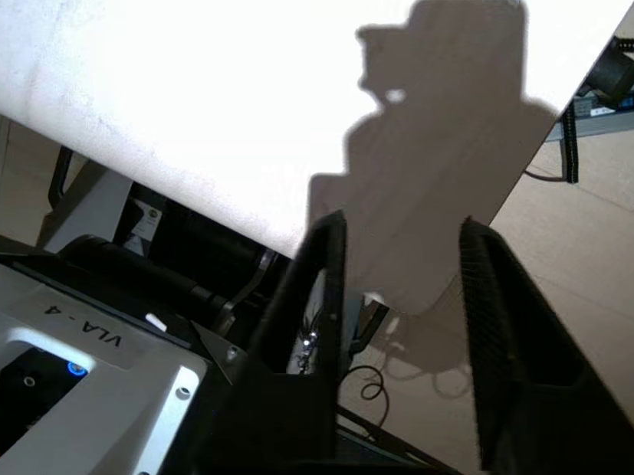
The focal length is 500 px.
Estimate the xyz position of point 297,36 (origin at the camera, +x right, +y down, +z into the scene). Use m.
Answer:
(-0.007, -0.081, 0.203)

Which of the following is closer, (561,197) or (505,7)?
(505,7)

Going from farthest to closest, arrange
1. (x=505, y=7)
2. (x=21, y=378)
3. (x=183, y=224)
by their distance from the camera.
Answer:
(x=183, y=224) → (x=21, y=378) → (x=505, y=7)

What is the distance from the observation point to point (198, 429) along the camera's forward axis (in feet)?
1.33

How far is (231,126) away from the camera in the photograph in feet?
0.72

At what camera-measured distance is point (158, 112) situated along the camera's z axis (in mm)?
226

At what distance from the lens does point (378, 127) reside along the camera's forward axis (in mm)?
206

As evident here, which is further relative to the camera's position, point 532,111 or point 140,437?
point 140,437

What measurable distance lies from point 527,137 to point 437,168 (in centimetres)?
3.9

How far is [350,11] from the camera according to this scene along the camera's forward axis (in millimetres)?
195

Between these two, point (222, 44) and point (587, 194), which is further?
point (587, 194)

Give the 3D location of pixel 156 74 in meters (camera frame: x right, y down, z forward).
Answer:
(-0.069, -0.070, 0.221)

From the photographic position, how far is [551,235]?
1.03 meters

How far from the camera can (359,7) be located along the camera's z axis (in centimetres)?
19.4

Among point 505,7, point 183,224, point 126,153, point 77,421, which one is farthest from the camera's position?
point 183,224

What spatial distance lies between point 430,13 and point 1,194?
1287 millimetres

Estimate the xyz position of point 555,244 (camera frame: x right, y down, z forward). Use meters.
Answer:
(0.522, 0.016, 1.037)

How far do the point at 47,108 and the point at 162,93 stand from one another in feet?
0.19

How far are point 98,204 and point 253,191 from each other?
71.7 centimetres

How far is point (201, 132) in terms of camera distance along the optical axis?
224 millimetres

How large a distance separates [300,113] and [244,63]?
0.03 meters

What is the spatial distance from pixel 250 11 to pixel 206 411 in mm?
320

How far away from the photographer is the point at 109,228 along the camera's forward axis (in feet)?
2.88
